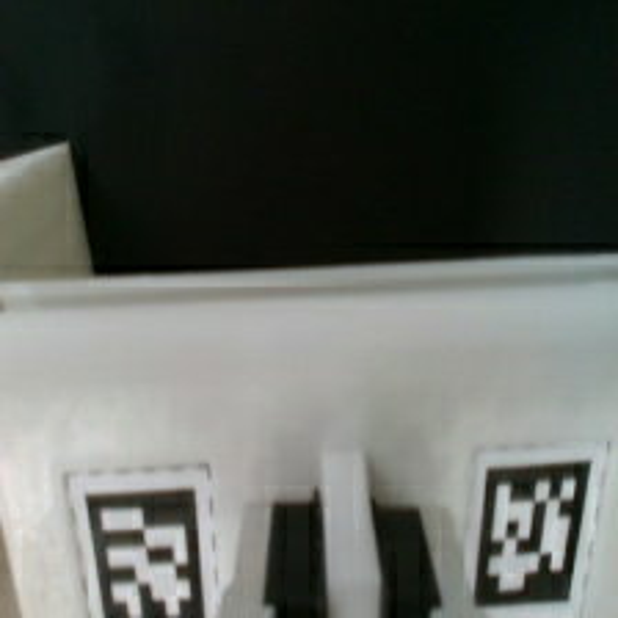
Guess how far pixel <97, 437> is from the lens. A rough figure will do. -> 11 cm
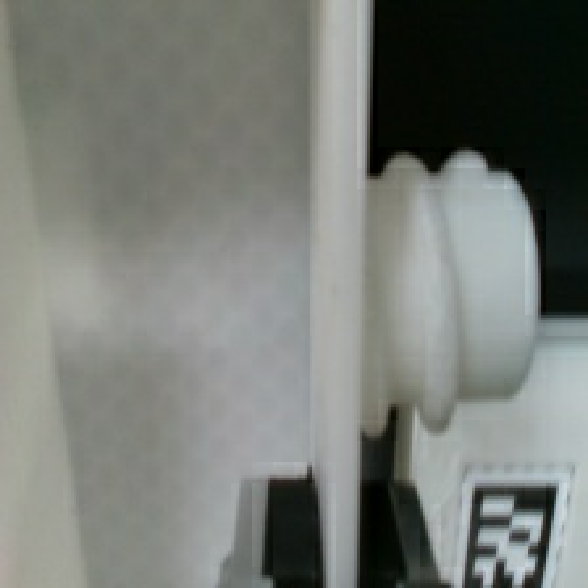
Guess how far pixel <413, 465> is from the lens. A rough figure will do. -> 9 cm
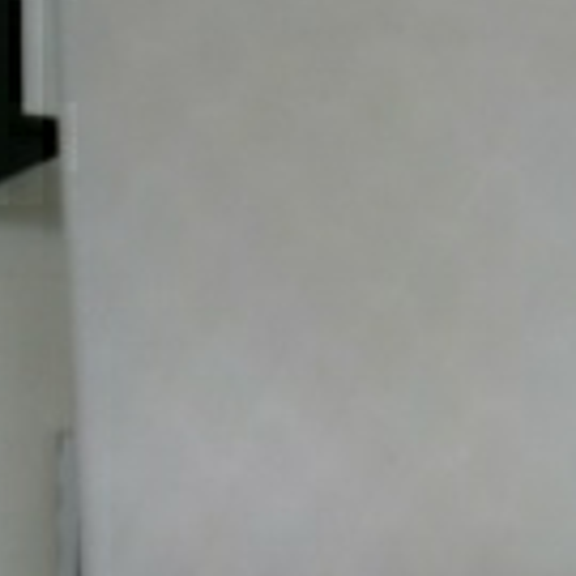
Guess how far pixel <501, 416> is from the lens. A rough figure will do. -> 6 cm
